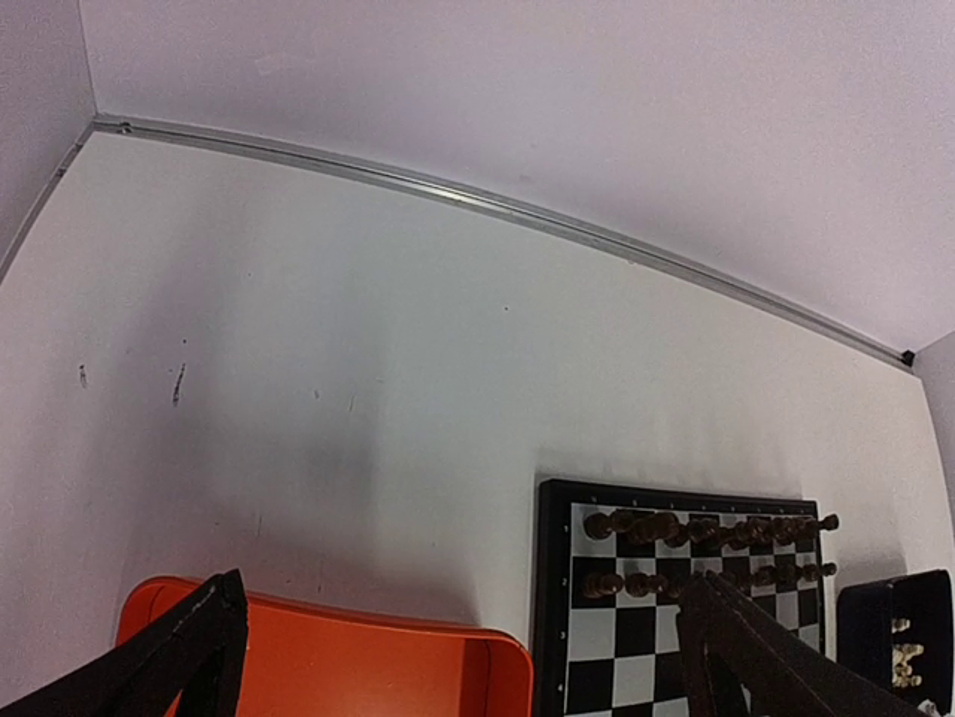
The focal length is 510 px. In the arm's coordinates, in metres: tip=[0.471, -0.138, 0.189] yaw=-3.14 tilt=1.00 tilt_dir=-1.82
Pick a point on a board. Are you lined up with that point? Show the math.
Board: at (605, 650)
Where the gripper would land if it went straight down: (345, 607)
Offset right in the image ~ 0.152 m
Offset up in the image ~ -0.028 m
Image right, in the arm's axes = (cos(yaw), sin(yaw)) = (cos(-3.14), sin(-3.14)) = (-1.000, -0.002)
Image up, in the arm's axes = (-sin(yaw), cos(yaw)) = (0.002, -1.000)
Move = offset right * image right + offset up * image up = 0.152 * (-1.000, -0.002) + (-0.028) * (0.002, -1.000) = (-0.152, 0.028) m
New position = tip + move = (0.471, -0.138) + (-0.152, 0.028) = (0.319, -0.110) m
Length of the move = sqrt((-0.152)**2 + 0.028**2) = 0.155 m
Lined up (within 0.02 m)? 0.155 >= 0.02, so no
